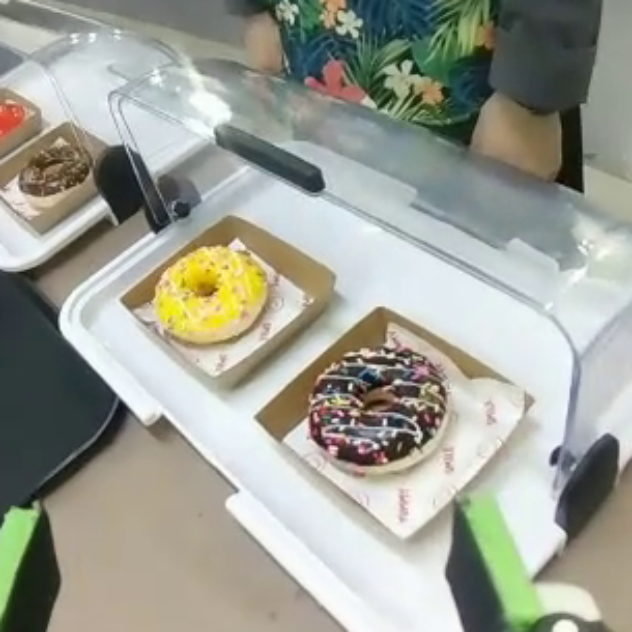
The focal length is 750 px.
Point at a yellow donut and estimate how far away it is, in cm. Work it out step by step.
Position in the image: (210, 299)
Edge pixels: (156, 295), (266, 295)
Span in pixels = 266 - 156 = 110 px
True span: about 9.2 cm
Depth = focal length * true span / span in pixels = 750 * 9.2 / 110 = 62.7 cm
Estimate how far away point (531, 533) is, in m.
0.398
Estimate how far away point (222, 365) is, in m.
0.579
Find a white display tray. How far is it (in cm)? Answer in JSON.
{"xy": [380, 583], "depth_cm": 42.5}
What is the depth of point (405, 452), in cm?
45.4
